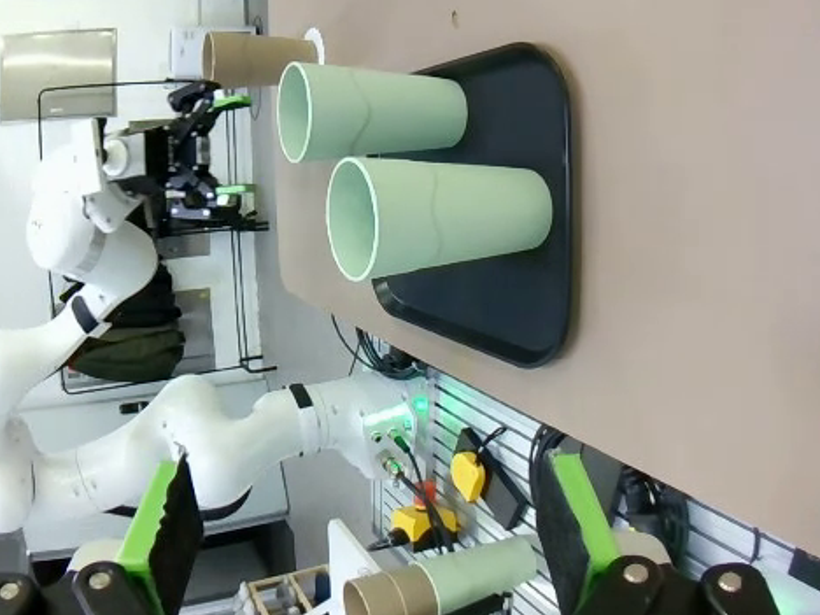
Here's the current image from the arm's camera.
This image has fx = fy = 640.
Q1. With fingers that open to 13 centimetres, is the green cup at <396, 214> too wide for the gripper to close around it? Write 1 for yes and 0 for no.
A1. 0

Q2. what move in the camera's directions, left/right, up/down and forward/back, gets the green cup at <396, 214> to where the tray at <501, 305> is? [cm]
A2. 10.4 to the right, 6.2 down, 14.5 forward

